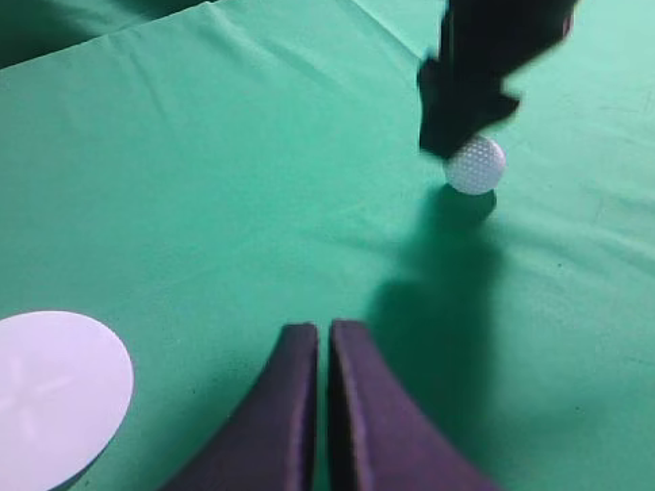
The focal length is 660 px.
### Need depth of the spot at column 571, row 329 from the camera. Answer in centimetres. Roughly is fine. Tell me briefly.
Looking through the camera, the spot at column 571, row 329 is about 38 centimetres away.

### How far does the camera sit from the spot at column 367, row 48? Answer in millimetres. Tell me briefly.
Measured from the camera, the spot at column 367, row 48 is 606 millimetres away.

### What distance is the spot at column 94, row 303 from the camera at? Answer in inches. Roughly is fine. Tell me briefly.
Looking through the camera, the spot at column 94, row 303 is about 17 inches away.

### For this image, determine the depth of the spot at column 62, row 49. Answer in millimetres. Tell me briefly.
From the viewpoint of this photo, the spot at column 62, row 49 is 690 millimetres away.

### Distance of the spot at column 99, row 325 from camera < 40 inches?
Yes.

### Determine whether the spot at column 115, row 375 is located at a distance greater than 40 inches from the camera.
No.

